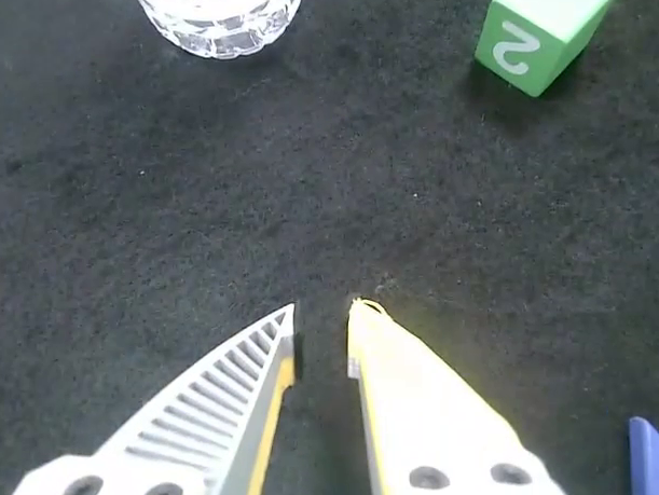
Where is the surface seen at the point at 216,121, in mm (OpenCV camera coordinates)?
(-40, -44, 171)

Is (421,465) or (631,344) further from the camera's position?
(631,344)

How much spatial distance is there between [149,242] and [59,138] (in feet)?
0.172

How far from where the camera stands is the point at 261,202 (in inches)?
6.37

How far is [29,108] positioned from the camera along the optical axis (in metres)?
0.175

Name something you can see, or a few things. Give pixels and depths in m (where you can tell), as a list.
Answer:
- green block (544, 27): 0.144 m
- glass (219, 16)

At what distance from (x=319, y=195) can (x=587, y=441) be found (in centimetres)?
10.6

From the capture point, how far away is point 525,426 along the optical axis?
5.56 inches

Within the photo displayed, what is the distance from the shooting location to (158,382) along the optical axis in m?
0.147

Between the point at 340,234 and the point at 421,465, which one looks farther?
the point at 340,234

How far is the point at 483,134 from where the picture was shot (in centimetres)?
16.5

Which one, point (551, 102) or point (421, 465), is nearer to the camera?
point (421, 465)

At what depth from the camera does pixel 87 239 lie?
160 millimetres

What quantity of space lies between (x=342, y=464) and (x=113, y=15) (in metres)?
0.178

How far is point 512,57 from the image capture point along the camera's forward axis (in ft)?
0.524

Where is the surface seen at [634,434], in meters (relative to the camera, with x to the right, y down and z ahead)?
(0.083, 0.051, 0.136)

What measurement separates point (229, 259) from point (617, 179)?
0.127 meters

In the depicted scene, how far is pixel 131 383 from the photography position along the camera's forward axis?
0.147 metres
